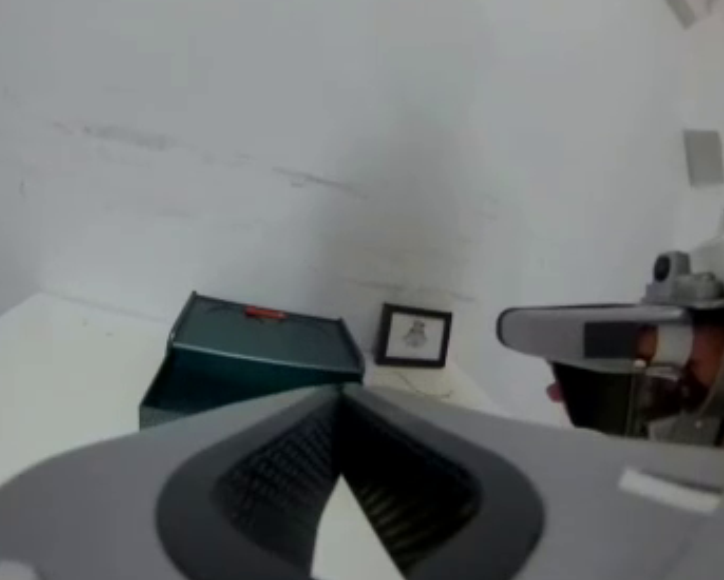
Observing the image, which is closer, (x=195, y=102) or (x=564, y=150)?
(x=195, y=102)

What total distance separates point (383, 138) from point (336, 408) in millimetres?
474

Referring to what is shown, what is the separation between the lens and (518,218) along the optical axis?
635 mm

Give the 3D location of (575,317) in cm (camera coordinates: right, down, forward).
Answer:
(12.0, 1.8, 16.6)

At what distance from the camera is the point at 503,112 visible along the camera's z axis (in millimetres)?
543

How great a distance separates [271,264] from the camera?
492mm

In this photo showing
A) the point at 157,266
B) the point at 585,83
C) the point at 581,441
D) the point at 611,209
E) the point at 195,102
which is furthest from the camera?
the point at 611,209

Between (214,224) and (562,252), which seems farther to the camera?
(562,252)

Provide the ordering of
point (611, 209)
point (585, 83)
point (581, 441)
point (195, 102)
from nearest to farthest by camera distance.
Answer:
1. point (581, 441)
2. point (195, 102)
3. point (585, 83)
4. point (611, 209)

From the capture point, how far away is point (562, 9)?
1.678ft

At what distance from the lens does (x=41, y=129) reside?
0.30 m

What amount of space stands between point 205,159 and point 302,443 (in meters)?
0.45

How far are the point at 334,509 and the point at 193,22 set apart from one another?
64.3cm

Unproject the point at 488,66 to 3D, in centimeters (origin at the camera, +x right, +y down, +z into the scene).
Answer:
(25.4, -41.6, 50.0)

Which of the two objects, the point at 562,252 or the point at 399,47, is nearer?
the point at 399,47

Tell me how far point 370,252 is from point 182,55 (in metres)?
0.43

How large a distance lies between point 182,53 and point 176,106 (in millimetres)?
82

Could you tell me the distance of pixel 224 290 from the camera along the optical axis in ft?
1.58

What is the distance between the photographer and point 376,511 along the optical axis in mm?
98

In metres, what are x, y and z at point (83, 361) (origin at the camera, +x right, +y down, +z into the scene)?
(-0.338, 0.103, 0.312)

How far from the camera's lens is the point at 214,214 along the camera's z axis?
43.6 centimetres

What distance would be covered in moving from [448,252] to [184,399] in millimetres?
497

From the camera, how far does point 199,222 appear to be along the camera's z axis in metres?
0.43
